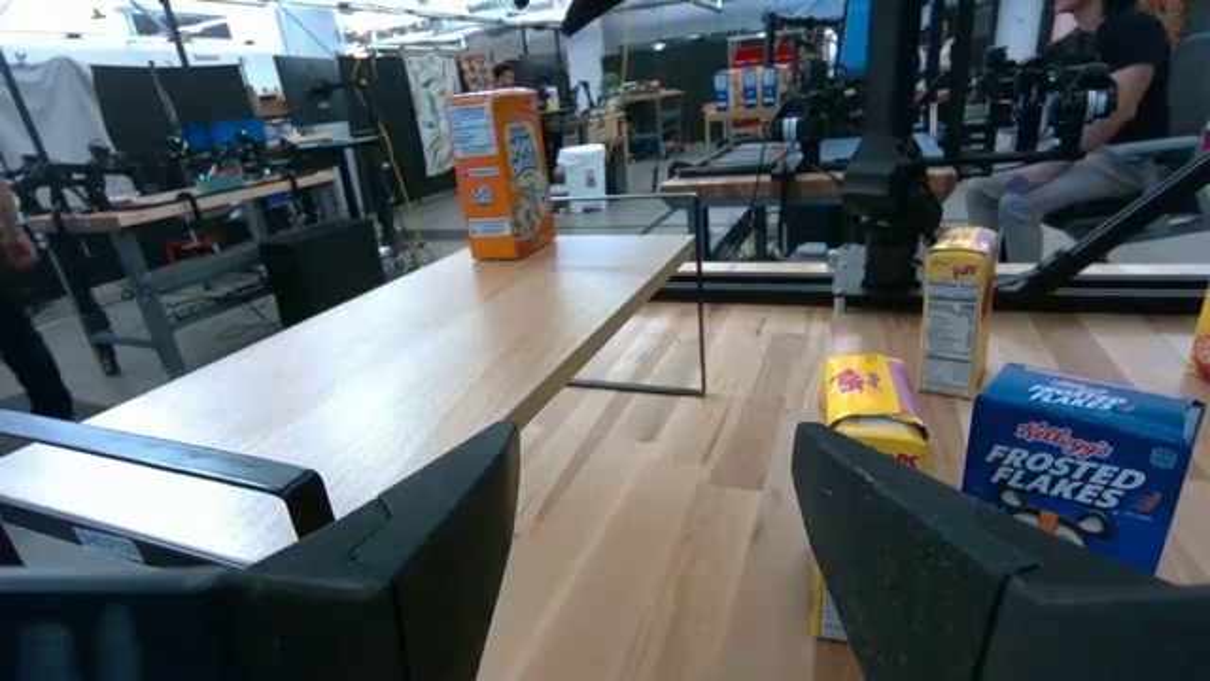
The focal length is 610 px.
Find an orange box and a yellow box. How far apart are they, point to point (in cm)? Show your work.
Orange box: at (494, 116), depth ≈ 43.5 cm
Yellow box: at (959, 263), depth ≈ 46.7 cm
Offset across the image ≈ 36.5 cm
Depth offset = 46.7 - 43.5 = 3.2 cm
Straight-line distance = sqrt(offset across the image^2 + depth offset^2) = sqrt(36.5^2 + 3.2^2) = 36.6 cm
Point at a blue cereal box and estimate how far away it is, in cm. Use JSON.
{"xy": [1082, 443], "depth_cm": 24.7}
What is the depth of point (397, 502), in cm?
7.3
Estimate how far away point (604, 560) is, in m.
0.372
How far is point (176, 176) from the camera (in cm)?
323.5
